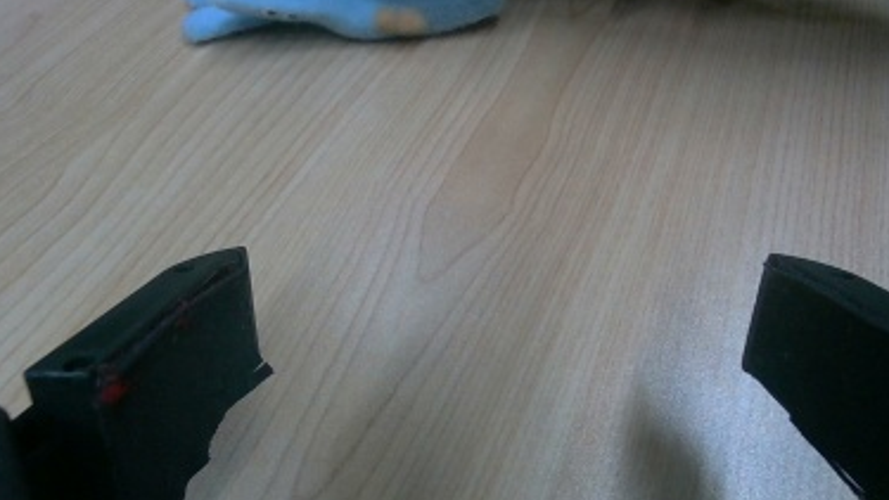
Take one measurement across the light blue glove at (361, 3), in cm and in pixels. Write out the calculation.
Actual size ≈ 12.6 cm
Endpoints: (190, 6), (501, 1)
Size in the image = √((501 - 190)² + (6 - 1)²) = 311 px
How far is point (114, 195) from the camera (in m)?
0.162
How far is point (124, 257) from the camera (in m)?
0.148
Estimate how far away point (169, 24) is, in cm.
21.6
